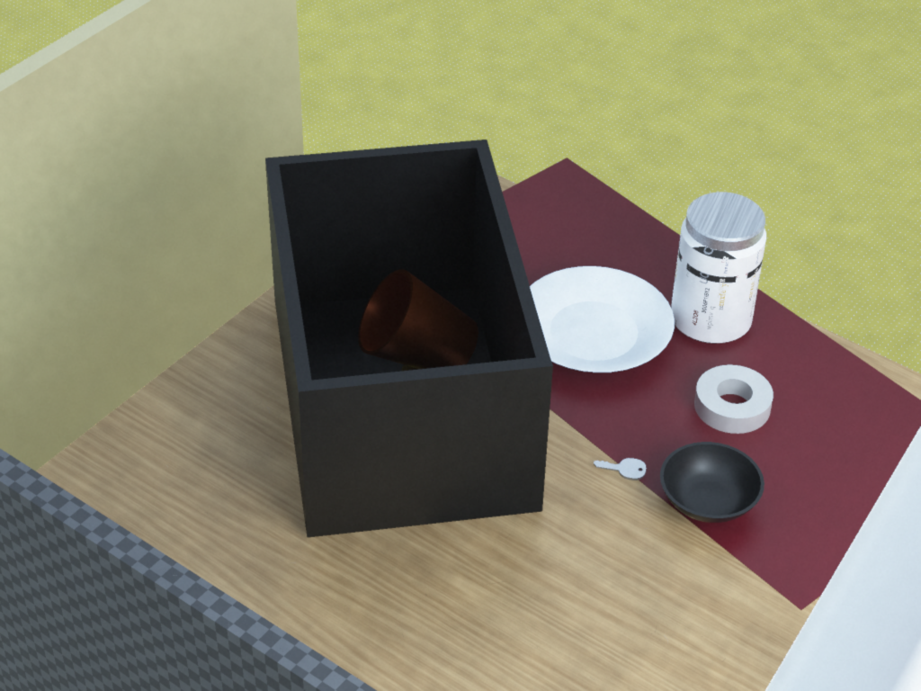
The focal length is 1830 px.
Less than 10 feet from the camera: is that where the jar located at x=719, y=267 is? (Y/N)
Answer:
Y.
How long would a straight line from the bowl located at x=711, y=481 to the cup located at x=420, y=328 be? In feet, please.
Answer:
1
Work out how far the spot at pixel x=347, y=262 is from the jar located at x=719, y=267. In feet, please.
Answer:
1
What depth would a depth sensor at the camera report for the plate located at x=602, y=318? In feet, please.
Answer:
6
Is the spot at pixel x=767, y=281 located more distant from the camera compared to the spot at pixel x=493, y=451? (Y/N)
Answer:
Y.
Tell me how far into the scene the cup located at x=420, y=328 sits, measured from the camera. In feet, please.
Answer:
5
